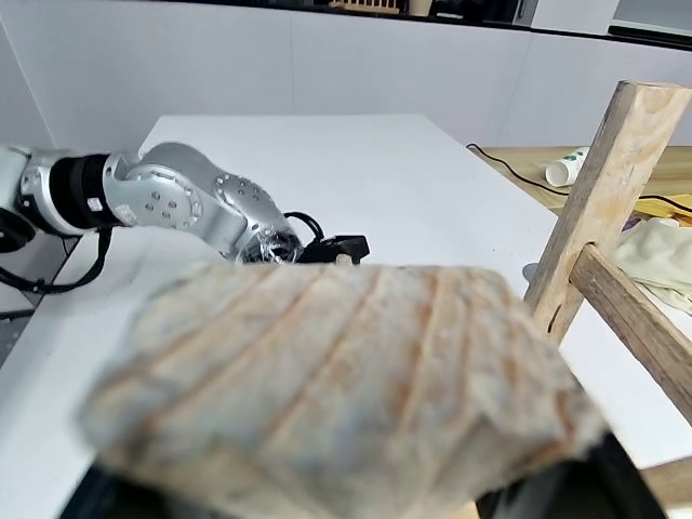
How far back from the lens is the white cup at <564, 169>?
0.644 meters

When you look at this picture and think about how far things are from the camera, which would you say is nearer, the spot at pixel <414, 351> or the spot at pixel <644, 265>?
the spot at pixel <414, 351>

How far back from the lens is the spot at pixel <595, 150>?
0.157 meters

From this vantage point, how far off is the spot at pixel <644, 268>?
0.385 meters

